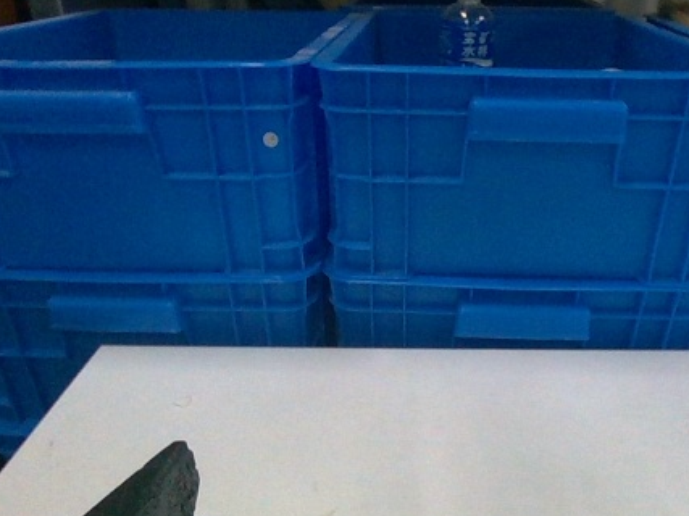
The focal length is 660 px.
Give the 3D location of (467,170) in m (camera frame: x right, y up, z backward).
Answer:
(0.087, 0.062, -0.464)

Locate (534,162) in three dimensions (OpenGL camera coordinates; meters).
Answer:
(0.134, 0.067, -0.455)

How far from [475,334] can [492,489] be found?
15.4 centimetres

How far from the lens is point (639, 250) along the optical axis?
1.558 feet

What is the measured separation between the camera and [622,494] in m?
0.36

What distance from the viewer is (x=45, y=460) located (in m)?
0.42

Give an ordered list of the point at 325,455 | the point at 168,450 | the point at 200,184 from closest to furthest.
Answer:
the point at 168,450, the point at 325,455, the point at 200,184

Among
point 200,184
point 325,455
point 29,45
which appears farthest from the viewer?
point 29,45

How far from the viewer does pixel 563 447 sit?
401mm

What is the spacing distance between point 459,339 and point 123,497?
0.46m

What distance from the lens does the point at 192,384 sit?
1.589ft

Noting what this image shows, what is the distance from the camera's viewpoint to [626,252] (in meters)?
0.48

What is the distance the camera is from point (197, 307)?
20.86 inches

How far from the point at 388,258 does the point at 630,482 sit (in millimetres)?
236

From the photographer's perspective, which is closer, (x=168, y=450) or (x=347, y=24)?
(x=168, y=450)

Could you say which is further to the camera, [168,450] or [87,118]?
[87,118]

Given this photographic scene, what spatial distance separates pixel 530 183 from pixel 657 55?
0.29 metres

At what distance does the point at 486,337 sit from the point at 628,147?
175mm

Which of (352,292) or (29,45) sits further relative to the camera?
(29,45)

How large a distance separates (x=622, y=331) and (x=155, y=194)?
373 millimetres

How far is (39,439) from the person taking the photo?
439 millimetres

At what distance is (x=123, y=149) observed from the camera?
481 mm

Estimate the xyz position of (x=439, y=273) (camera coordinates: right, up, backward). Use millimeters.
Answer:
(74, -12, -505)
